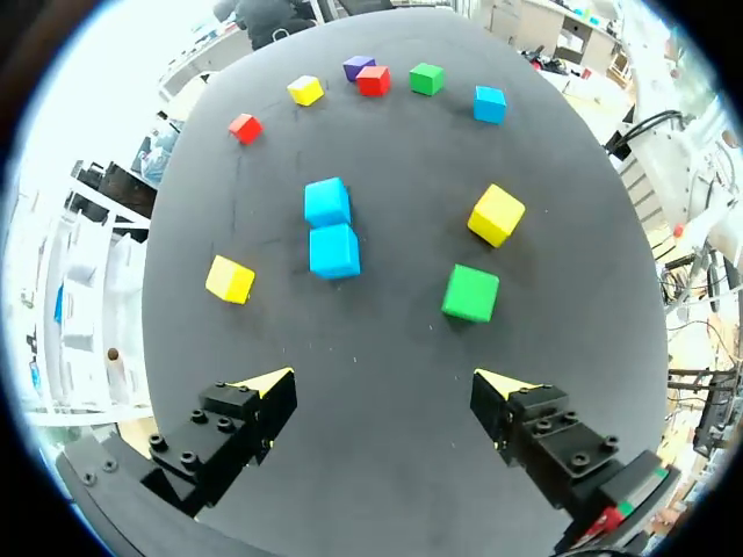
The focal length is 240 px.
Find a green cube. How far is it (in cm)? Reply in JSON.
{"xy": [470, 295], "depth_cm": 14.7}
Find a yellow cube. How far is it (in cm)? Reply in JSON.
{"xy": [496, 215], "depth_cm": 15.4}
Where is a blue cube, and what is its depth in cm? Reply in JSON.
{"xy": [489, 99], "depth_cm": 17.6}
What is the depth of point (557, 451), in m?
0.040
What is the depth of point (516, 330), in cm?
16.5
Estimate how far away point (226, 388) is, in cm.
6.8
